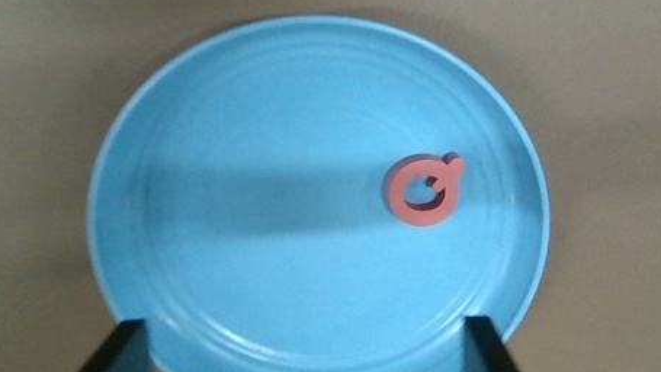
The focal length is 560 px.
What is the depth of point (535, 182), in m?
0.238
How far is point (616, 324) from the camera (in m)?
0.287
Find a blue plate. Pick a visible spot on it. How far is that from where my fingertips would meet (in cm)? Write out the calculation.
Where the fingertips would meet: at (307, 327), depth: about 16.4 cm
Blue plate: at (254, 207), depth: about 25.6 cm
Ahead = object depth - fingertip depth = 25.6 - 16.4 = 9.2 cm
Right of the fingertips: about -3.0 cm
Down from the fingertips: about -2.1 cm
Distance = sqrt(ahead^2 + right^2 + down^2) = sqrt(9.2^2 + (-3.0)^2 + (-2.1)^2) = 9.9 cm
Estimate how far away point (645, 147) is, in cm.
25.8
